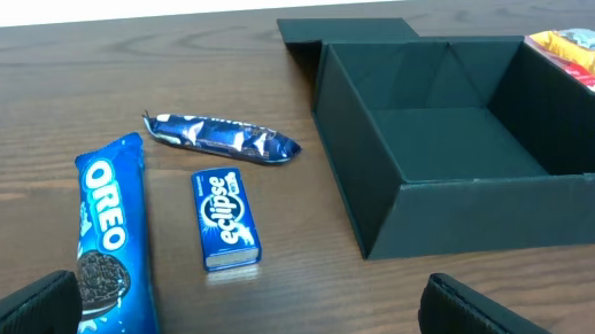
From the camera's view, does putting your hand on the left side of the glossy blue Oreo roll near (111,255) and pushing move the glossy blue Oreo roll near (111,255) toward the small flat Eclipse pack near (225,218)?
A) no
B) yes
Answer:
B)
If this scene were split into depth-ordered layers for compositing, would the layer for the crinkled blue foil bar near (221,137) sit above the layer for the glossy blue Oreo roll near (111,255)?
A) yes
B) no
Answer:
B)
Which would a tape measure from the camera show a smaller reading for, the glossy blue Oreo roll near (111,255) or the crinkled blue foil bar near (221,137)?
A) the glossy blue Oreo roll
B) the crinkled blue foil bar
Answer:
A)
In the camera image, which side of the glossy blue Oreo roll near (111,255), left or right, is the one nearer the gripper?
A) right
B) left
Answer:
A)
